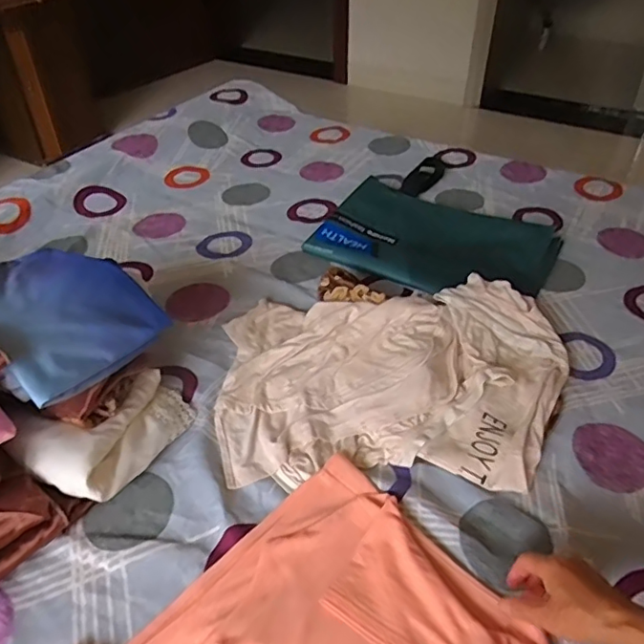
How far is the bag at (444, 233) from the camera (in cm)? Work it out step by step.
Edges: (327, 217), (547, 277)
Actual span ≈ 39.2 cm
Apparent span = √((547 - 327)² + (277 - 217)²) = 228 px
Focal length ≈ 560 px
Depth = focal length · actual span / apparent span = 560 · 39.2 / 228 = 96.3 cm
